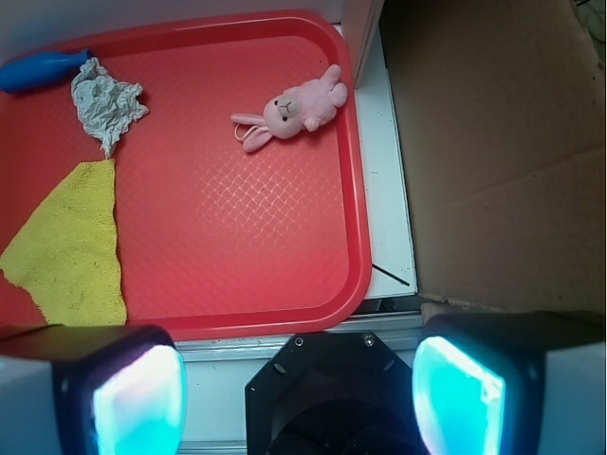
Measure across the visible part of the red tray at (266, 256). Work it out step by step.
Physical span ≈ 30.3 cm
Opposite edges: (197, 20), (233, 337)
Apparent span = √((233 − 197)² + (337 − 20)²) = 319 px
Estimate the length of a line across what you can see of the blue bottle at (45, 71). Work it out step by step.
Physical span ≈ 3.2 cm
Opposite edges: (42, 53), (49, 85)
Apparent span = √((49 − 42)² + (85 − 53)²) = 33 px
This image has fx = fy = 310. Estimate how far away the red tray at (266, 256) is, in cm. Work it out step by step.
Depth = focal length × physical span ÷ apparent span = 310 × 30.3 ÷ 319 = 29.4 cm
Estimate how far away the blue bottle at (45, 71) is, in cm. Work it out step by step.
Depth = focal length × physical span ÷ apparent span = 310 × 3.2 ÷ 33 = 30.1 cm
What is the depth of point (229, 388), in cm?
28.1
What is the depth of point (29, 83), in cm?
29.7
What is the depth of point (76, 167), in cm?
29.7
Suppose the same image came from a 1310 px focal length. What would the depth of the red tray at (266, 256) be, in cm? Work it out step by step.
Depth = focal length × physical span ÷ apparent span = 1310 × 30.3 ÷ 319 = 124.4 cm
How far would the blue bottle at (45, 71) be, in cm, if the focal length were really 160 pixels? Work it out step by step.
Depth = focal length × physical span ÷ apparent span = 160 × 3.2 ÷ 33 = 15.5 cm
